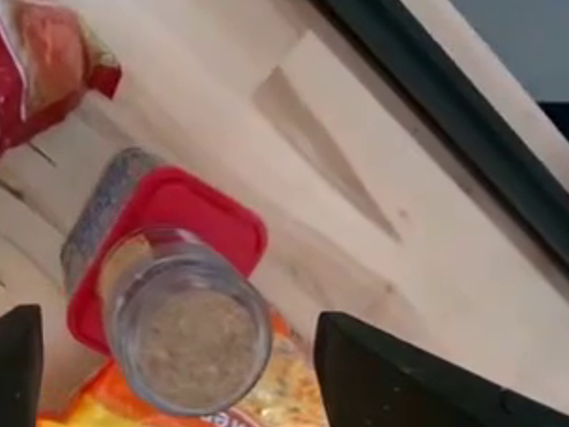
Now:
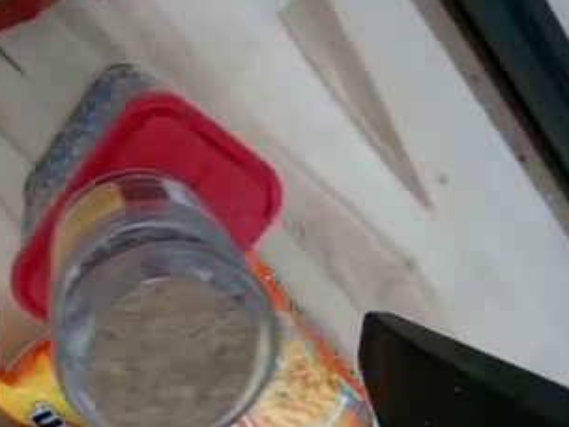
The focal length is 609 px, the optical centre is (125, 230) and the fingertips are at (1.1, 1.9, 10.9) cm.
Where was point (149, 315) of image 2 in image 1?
[181, 315]
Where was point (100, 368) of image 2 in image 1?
[150, 353]
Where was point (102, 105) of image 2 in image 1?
[119, 182]
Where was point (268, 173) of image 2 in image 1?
[255, 219]
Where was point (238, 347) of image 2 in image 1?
[243, 334]
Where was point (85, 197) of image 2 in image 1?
[120, 248]
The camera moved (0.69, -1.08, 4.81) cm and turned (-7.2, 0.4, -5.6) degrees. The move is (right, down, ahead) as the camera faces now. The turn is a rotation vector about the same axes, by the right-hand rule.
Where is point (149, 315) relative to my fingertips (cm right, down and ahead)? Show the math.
In image 1: (181, 315)
Lens distortion: small
With the camera's turn undone = (181, 315) rotated by (7.2, -0.4, 5.6) degrees = (171, 243)
Disparity in y = 243 - 315 = -72 px
Pixels from centre = 243 - 230 = 13 px
Depth = (focal length × move down - pixels from centre × move ahead) / disparity = (609 × (-1.08) - 13 × 4.81) / (-72) = (-657.72 - 62.53) / (-72) = -720.25 / (-72) = 10.0 cm
Right of the camera = (x - centre x) × depth / focal length = (149 - 125) × 10.0 / 609 = 0.4 cm
Down from the camera = (y - centre y) × depth / focal length = (315 - 230) × 10.0 / 609 = 1.4 cm
Offset = (right, down, depth) - fingertips = (0.4, 1.4, 10.0) - (1.1, 1.9, 10.9) = (-0.7, -0.5, -0.9) cm
Between the fingers? yes
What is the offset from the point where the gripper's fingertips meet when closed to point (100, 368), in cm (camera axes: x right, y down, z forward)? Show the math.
In image 1: (150, 353)
Lens distortion: small
With the camera's turn undone = (150, 353) rotated by (7.2, -0.4, 5.6) degrees = (137, 277)
Disparity in y = 277 - 368 = -91 px
Pixels from centre = 277 - 230 = 47 px
Depth = (focal length × move down - pixels from centre × move ahead) / disparity = (609 × (-1.08) - 47 × 4.81) / (-91) = (-657.72 - 226.07) / (-91) = -883.79 / (-91) = 9.7 cm
Right of the camera = (x - centre x) × depth / focal length = (100 - 125) × 9.7 / 609 = -0.4 cm
Down from the camera = (y - centre y) × depth / focal length = (368 - 230) × 9.7 / 609 = 2.2 cm
Offset = (right, down, depth) - fingertips = (-0.4, 2.2, 9.7) - (1.1, 1.9, 10.9) = (-1.5, 0.3, -1.2) cm
Between the fingers? yes
